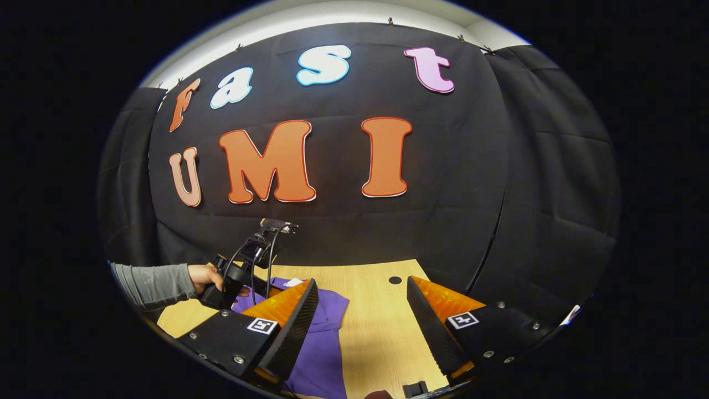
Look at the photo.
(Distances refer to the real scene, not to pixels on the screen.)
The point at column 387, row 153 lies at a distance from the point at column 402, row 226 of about 32.4 cm.
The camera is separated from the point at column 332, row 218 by 63.0 cm.
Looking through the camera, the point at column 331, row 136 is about 49.8 cm away.
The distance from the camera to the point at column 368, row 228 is 66.9 cm.
